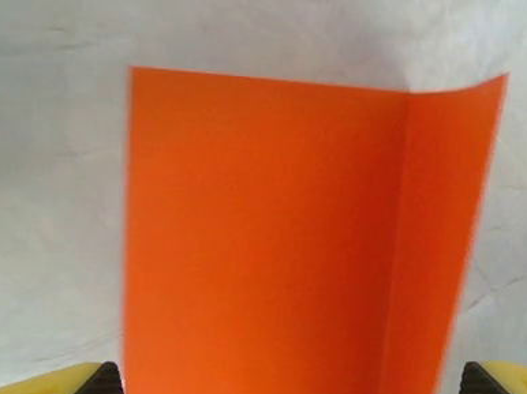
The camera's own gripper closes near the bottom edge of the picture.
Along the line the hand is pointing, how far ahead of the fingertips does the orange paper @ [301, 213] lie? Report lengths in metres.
0.085
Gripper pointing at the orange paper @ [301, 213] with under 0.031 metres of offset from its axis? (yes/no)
yes
